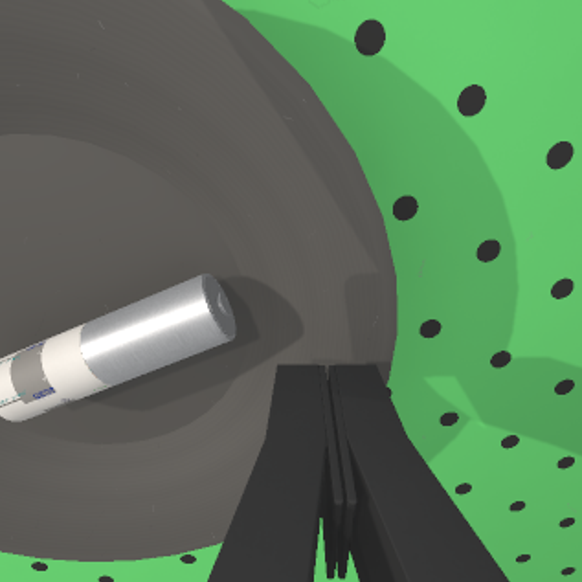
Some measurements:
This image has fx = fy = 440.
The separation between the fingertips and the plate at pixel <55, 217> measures 8.0cm.
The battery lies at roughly 10.7cm from the camera.
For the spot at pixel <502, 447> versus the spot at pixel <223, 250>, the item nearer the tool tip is the spot at pixel <223, 250>.
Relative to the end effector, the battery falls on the left.
